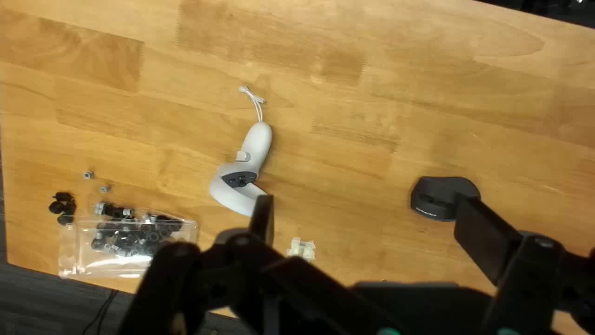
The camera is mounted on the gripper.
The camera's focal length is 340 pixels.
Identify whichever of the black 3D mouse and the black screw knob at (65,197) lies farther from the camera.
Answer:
Farther: the black screw knob
